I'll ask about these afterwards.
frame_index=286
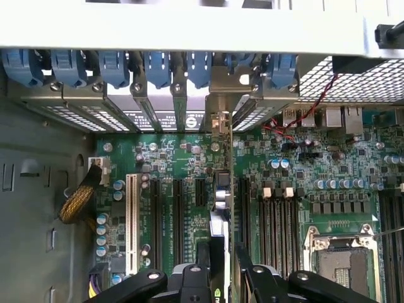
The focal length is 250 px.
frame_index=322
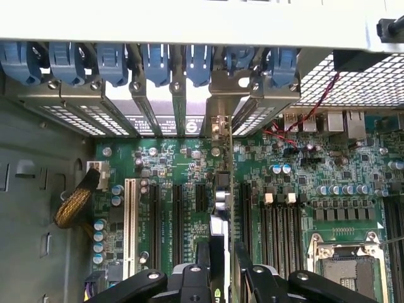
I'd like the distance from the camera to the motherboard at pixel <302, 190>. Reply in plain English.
237 mm from the camera.
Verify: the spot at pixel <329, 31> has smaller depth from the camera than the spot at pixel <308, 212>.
yes
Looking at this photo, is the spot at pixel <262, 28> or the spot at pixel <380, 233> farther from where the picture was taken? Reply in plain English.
My answer is the spot at pixel <380, 233>.
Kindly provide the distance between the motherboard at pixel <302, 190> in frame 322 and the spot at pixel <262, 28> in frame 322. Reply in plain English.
Looks like 184 mm.
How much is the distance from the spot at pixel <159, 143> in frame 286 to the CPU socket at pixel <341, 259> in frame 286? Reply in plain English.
About 208 mm, straight-line.
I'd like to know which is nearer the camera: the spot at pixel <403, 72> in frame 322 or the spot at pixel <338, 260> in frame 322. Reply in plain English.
Pretty sure it's the spot at pixel <403, 72> in frame 322.
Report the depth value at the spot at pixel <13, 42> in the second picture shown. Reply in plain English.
Maybe 105 mm.
